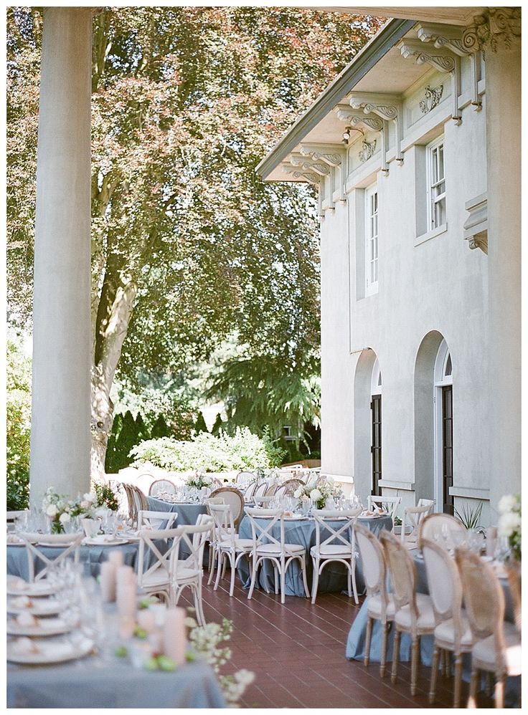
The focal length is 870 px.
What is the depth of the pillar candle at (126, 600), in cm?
400.4
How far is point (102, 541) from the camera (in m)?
7.24
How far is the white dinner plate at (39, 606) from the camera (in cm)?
454.7
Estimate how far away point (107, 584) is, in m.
4.37
